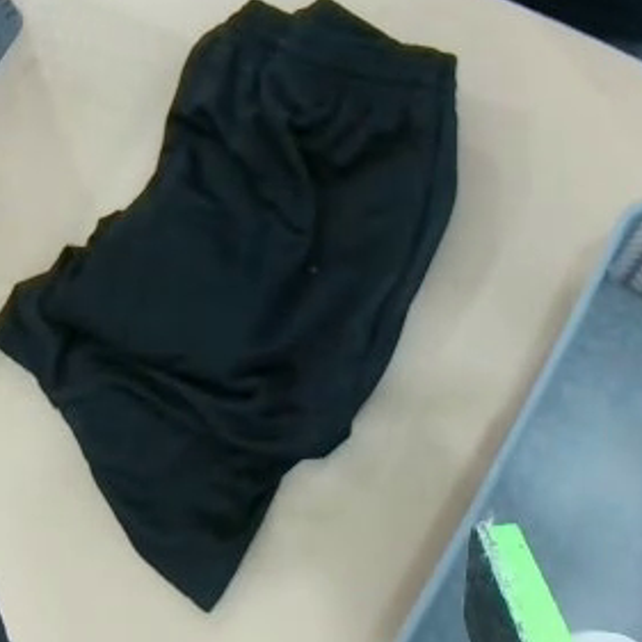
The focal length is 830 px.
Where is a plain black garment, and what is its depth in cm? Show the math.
Pixel: (211, 343)
Opposite edges: (96, 476), (415, 48)
Size in the image = √((415 - 96)² + (476 - 48)²) = 534 px
Real size ≈ 33.2 cm
Depth = focal length × real size / size in the image = 830 × 33.2 / 534 = 51.6 cm
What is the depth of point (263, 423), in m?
0.492
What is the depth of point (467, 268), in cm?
51.8
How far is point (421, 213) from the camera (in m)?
0.491
